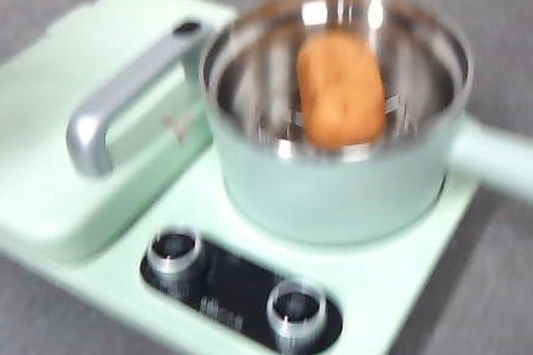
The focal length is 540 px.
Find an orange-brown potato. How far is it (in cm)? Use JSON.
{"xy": [338, 72], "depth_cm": 31.4}
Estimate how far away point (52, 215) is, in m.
0.328
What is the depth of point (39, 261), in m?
0.349
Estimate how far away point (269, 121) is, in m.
0.367
